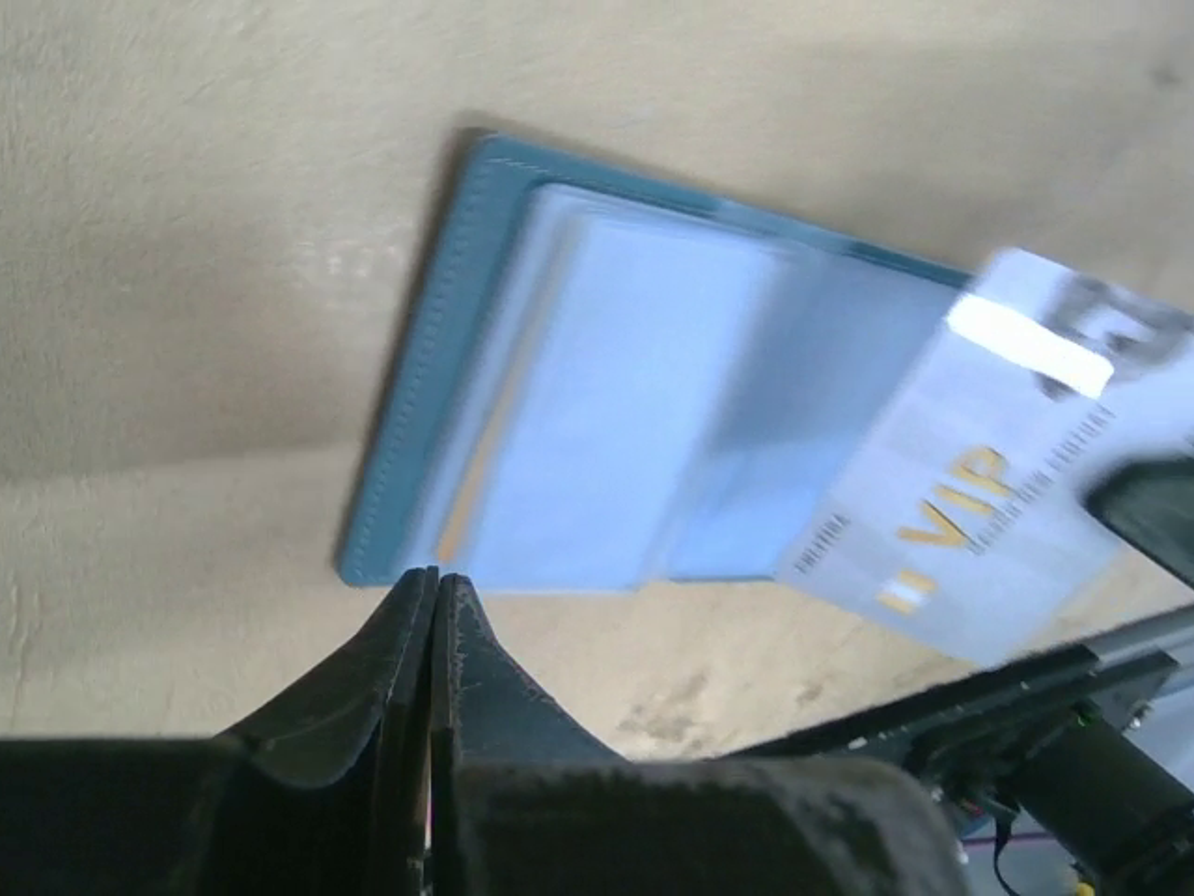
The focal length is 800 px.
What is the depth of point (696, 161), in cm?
16.4
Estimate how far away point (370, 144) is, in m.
0.137
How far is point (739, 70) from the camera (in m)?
0.156
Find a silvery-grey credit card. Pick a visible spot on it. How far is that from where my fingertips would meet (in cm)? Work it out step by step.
Where the fingertips would meet: pixel (437, 587), depth ≈ 14.8 cm
Silvery-grey credit card: pixel (1013, 490), depth ≈ 15.5 cm
Forward = object depth − fingertip depth = 15.5 − 14.8 = 0.7 cm
Right of the fingertips ≈ 11.2 cm
Down from the fingertips ≈ -1.7 cm
Distance = √(forward² + right² + down²) = √(0.7² + 11.2² + (-1.7)²) = 11.3 cm
